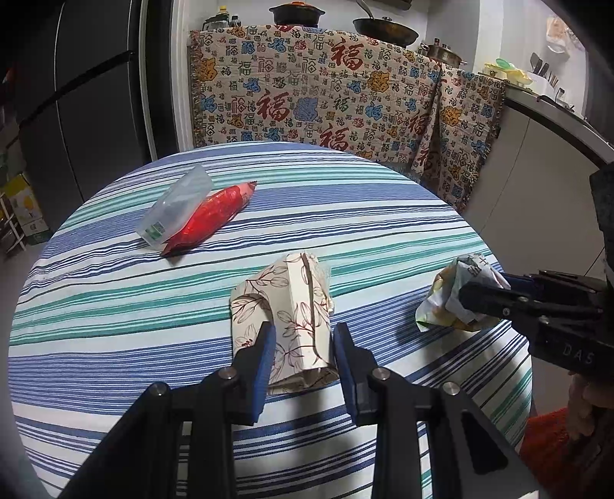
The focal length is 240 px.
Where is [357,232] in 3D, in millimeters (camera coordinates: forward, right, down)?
(249, 60, -35)

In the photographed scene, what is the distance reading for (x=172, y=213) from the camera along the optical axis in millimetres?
183

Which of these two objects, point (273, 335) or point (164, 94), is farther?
point (164, 94)

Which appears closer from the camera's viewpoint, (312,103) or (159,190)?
(159,190)

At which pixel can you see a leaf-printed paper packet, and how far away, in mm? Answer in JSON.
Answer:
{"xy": [292, 319], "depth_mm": 119}

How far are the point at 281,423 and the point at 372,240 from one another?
0.636 feet

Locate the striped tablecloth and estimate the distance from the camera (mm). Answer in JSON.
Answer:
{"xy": [115, 307], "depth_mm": 153}

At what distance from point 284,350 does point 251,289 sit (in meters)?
0.052

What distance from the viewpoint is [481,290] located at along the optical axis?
0.115m

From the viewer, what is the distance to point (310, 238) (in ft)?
0.765

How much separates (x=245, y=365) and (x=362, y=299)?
4.99 inches

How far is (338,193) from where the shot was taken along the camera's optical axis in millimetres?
305

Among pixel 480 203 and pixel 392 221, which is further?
pixel 480 203

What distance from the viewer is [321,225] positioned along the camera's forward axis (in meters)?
0.249

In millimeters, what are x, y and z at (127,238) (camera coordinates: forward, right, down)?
(212, -199, -30)

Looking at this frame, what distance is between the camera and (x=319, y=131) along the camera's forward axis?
2.552 feet

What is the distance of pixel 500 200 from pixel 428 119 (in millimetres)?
449

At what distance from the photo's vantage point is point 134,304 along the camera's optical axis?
0.158 m

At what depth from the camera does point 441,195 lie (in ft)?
2.697
